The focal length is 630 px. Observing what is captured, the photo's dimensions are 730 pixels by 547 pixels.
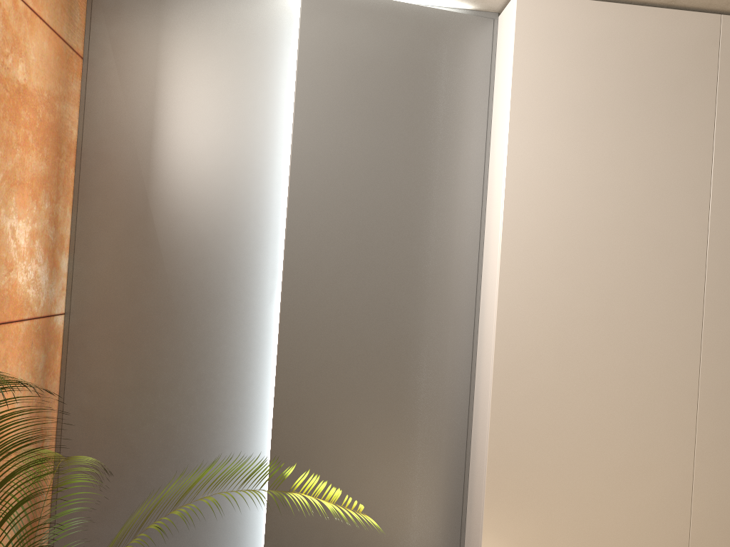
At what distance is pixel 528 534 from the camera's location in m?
2.32

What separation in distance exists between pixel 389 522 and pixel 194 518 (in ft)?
2.46

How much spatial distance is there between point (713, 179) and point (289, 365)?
68.7 inches

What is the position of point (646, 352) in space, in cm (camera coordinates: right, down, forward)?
(106, 29, 237)

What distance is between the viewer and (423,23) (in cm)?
246

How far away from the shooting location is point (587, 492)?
2.34m

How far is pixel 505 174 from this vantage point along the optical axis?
2.32 metres

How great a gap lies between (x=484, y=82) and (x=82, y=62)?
1558mm

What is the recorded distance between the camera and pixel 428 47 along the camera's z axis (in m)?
2.47

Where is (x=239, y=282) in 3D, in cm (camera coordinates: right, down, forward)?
(-49, 3, 245)

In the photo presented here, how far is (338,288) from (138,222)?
2.64 feet

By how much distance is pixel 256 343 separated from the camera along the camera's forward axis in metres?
2.45

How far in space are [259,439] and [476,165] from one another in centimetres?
138

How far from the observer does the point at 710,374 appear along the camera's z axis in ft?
7.84

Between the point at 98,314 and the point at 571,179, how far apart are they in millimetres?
1847

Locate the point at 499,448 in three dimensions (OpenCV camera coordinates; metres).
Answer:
(0.49, 0.64, 2.31)

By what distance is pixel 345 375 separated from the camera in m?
2.39

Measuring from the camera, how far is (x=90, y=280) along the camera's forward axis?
94.4 inches

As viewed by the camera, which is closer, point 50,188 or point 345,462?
point 50,188

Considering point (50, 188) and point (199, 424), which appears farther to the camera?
point (199, 424)

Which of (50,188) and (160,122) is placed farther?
(160,122)
